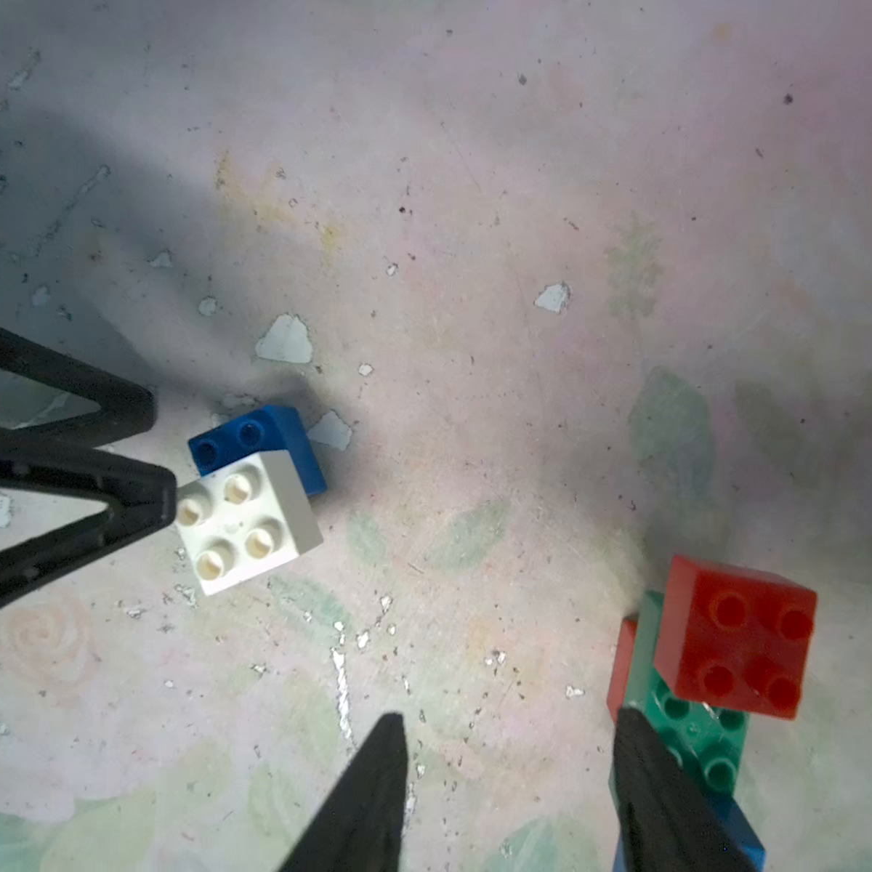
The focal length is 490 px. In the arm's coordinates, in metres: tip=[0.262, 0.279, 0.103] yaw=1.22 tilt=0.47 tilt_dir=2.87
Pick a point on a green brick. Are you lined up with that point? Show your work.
Green brick: at (693, 724)
Going straight down, the gripper lands at: (507, 592)
Offset right in the picture ~ 0.056 m
Offset up in the picture ~ -0.024 m
Picture right, in the arm's axes = (cos(yaw), sin(yaw)) = (cos(1.22), sin(1.22)) = (0.344, 0.939)
Picture up, in the arm's axes = (-sin(yaw), cos(yaw)) = (-0.939, 0.344)
Move = offset right * picture right + offset up * picture up = 0.056 * (0.344, 0.939) + (-0.024) * (-0.939, 0.344) = (0.042, 0.044) m
New position = tip + move = (0.262, 0.279) + (0.042, 0.044) = (0.304, 0.323) m
Length of the move = sqrt(0.042**2 + 0.044**2) = 0.061 m
Lined up (within 0.02 m)? 0.061 >= 0.02, so no
